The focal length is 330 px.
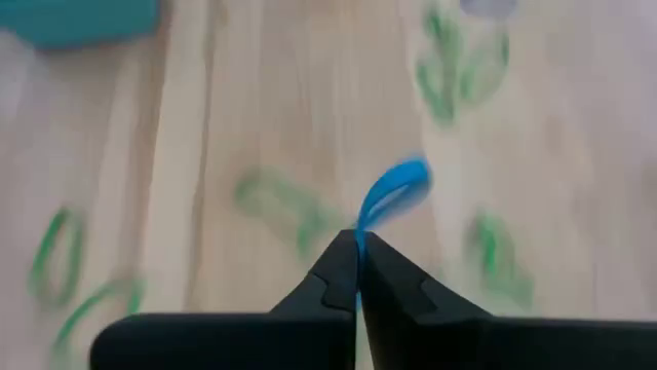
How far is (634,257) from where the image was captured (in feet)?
0.803

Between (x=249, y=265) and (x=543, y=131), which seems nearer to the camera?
(x=249, y=265)

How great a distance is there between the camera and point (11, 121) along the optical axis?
0.306 m

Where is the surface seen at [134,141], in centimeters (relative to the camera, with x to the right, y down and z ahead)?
(-17.4, -4.0, 29.5)

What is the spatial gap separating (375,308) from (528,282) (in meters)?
0.211

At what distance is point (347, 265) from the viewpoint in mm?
78

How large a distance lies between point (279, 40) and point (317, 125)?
106 millimetres

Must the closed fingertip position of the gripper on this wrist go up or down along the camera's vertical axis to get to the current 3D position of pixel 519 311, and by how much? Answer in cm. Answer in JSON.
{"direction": "down", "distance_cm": 7.1}

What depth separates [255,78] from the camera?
12.39 inches

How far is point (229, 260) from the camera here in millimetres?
255

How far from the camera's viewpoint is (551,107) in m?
0.292

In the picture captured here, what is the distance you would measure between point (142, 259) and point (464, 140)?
0.281 meters

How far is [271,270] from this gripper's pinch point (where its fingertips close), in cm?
15.9

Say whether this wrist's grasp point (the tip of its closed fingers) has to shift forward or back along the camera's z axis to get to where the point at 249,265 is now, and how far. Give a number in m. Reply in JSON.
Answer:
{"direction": "forward", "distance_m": 0.144}

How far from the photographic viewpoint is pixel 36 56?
1.093ft

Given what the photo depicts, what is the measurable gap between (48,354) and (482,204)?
1.122ft

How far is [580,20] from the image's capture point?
0.326 metres

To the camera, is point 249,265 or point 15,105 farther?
point 15,105

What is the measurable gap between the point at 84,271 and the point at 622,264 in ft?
1.340

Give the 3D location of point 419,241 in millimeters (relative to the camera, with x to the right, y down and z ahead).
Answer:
(69, 42, 255)

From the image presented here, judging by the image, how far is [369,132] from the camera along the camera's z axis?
290mm

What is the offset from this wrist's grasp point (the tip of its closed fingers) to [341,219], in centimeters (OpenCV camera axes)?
(-0.1, 0.8, 15.4)

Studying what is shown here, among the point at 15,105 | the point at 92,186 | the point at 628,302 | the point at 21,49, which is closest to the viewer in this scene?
the point at 628,302

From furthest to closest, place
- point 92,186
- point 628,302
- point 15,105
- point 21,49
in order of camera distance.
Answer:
point 21,49 → point 15,105 → point 92,186 → point 628,302

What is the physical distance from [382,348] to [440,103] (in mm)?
261

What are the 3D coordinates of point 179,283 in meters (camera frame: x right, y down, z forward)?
(-0.114, 0.073, 0.250)

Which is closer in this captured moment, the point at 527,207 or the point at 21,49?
the point at 527,207
